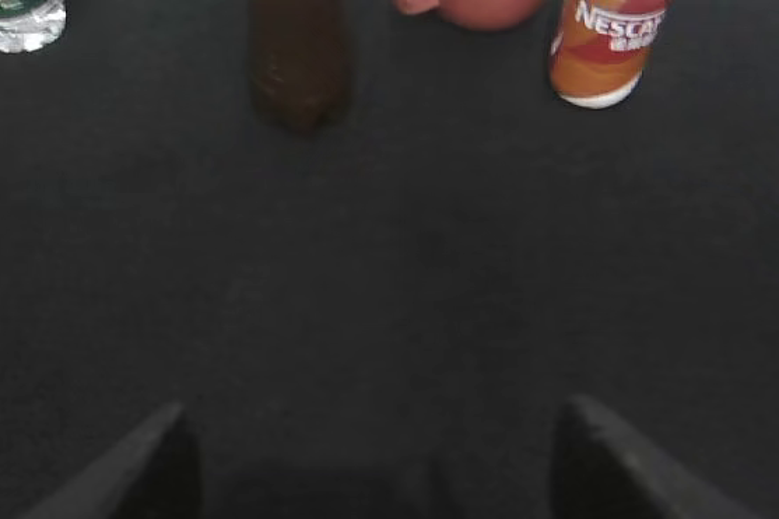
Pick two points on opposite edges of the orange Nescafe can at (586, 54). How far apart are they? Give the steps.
True size ≈ 5.4 cm
Endpoints: (550, 54), (648, 54)
Size in pixels = 648 - 550 = 98 px
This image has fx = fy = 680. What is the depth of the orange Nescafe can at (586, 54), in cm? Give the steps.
Distance from the camera = focal length × true size / size in pixels = 680 × 5.4 / 98 = 37.5 cm
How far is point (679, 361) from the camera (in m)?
0.318
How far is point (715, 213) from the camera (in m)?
0.364
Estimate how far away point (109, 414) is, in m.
0.300
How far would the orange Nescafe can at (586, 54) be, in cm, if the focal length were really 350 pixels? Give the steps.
Distance from the camera = focal length × true size / size in pixels = 350 × 5.4 / 98 = 19.3 cm
